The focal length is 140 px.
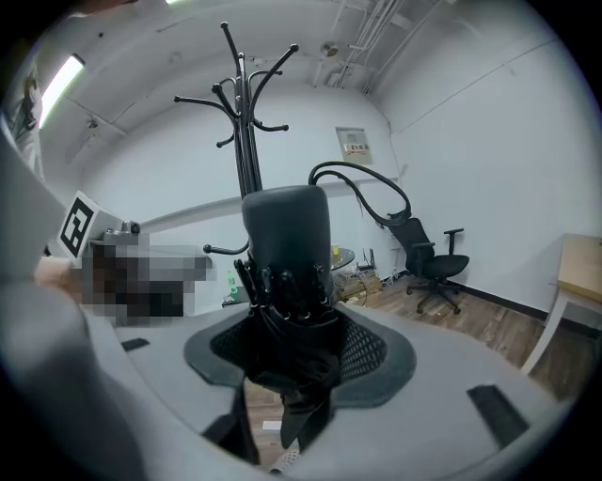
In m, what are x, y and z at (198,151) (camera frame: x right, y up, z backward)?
(-1.219, 1.016, -1.334)

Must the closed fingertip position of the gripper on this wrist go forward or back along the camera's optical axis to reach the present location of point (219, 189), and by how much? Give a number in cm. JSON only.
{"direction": "forward", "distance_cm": 131.4}

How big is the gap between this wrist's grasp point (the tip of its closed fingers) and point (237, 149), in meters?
0.374

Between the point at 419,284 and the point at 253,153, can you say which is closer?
the point at 253,153

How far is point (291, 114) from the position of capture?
1467mm

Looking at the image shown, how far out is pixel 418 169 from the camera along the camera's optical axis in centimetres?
140.9

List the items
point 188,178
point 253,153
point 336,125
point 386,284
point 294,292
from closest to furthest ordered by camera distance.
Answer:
point 294,292, point 253,153, point 188,178, point 336,125, point 386,284

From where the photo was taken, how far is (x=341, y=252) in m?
1.343

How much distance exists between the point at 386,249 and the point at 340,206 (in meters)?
0.895

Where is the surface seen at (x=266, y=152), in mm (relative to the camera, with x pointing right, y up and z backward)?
(-390, 959, -1465)

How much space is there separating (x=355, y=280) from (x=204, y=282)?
70.77 inches

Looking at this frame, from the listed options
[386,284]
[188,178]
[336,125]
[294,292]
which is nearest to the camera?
[294,292]

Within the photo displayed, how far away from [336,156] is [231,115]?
62.94 inches

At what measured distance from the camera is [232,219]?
155.7 centimetres

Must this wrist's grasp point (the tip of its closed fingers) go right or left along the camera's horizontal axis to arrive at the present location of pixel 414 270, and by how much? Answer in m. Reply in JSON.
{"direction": "right", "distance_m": 1.233}

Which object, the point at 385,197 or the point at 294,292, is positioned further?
the point at 385,197

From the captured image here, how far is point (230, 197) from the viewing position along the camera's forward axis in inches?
56.98

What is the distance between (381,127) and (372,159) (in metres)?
0.639

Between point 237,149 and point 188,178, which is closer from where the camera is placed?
point 237,149

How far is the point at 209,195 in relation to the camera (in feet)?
4.618

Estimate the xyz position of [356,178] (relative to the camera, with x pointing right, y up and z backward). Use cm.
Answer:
(70.7, 72.4, -164.8)

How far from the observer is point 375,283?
61.84 inches

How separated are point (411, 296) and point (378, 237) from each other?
86.8cm

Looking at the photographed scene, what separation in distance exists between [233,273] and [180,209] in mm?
1003

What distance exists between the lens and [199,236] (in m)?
1.495

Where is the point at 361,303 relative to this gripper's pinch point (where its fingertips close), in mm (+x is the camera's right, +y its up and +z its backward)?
(686, -703, -1318)

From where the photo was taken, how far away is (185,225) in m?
1.459
